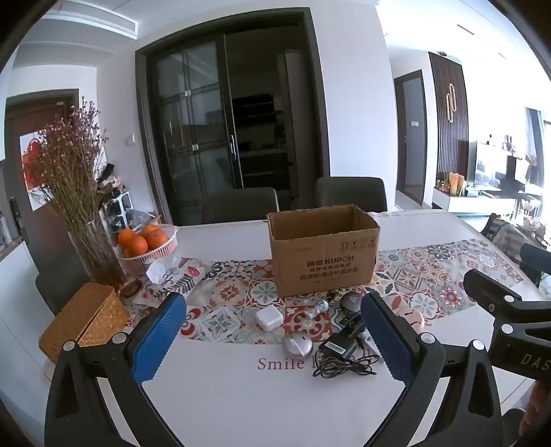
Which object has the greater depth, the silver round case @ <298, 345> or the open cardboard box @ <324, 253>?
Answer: open cardboard box
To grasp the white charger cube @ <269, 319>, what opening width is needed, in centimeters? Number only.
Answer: 5.0
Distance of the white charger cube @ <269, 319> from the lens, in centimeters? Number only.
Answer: 38.7
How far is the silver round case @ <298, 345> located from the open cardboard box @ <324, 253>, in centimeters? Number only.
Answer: 18.9
